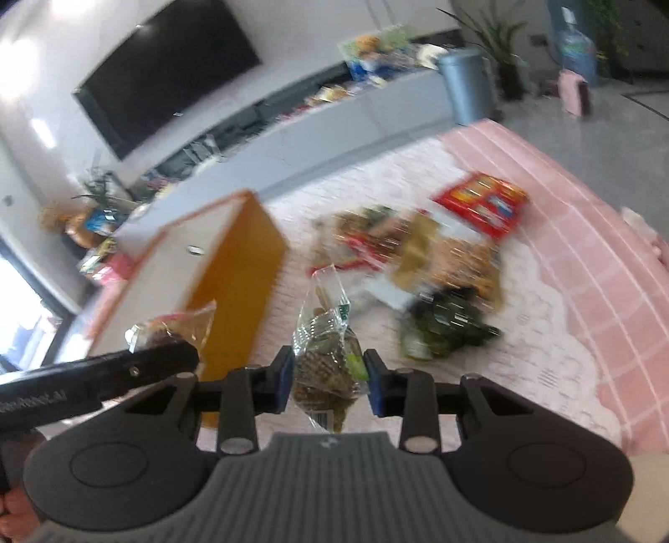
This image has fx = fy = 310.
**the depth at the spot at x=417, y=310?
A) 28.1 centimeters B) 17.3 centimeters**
A

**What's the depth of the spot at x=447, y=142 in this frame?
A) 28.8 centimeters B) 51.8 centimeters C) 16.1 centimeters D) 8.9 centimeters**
B

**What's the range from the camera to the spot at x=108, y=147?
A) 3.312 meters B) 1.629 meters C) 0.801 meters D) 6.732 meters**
B

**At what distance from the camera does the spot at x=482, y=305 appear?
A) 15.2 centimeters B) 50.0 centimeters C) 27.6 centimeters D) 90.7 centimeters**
C

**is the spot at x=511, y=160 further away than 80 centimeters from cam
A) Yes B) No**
B

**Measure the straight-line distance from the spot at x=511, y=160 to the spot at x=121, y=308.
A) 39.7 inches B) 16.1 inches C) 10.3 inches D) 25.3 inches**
D

